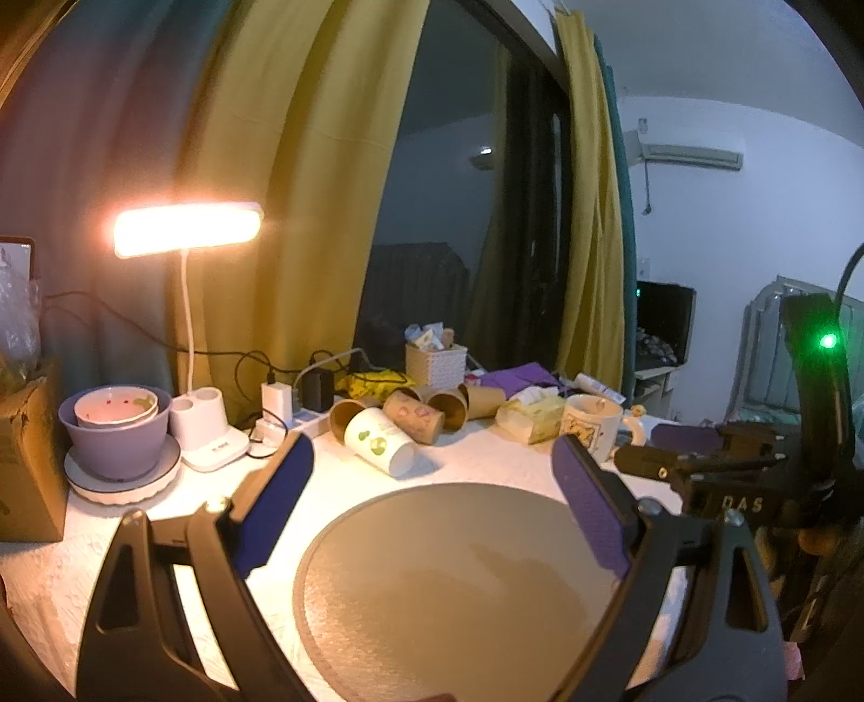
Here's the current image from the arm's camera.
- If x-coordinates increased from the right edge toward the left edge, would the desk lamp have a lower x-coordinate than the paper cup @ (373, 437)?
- no
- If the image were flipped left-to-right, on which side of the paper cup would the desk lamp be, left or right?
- right
